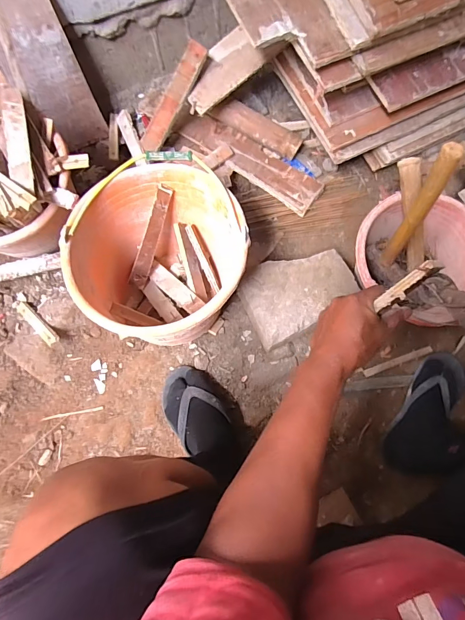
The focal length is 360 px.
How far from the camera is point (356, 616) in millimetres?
264

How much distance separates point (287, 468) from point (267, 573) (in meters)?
0.08

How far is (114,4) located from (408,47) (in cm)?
57.9

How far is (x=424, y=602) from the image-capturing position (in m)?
0.26

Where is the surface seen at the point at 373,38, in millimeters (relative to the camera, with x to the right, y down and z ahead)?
(236, -455, 608)

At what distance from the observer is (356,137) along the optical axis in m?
0.77

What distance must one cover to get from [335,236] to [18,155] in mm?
652

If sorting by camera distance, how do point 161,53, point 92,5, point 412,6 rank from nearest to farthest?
point 412,6 → point 92,5 → point 161,53

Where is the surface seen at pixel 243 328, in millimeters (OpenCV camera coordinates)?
(24, 41, 792)

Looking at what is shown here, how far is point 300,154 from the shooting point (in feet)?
2.99

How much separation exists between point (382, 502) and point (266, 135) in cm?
85.0

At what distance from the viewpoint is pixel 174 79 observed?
789 mm

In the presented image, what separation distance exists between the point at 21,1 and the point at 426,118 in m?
0.84

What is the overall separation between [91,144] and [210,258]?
0.44 m

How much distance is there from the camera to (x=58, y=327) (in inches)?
29.02

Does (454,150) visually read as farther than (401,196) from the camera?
No

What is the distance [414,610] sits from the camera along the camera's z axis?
25.7 cm

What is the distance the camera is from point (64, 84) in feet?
2.57

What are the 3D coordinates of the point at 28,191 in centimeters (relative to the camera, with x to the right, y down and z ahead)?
(-31.9, -18.5, 56.6)

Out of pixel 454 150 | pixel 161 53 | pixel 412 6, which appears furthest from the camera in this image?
pixel 161 53

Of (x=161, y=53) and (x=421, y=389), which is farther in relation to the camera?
(x=161, y=53)

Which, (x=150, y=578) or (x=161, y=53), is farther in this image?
(x=161, y=53)

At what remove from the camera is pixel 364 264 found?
2.167 ft
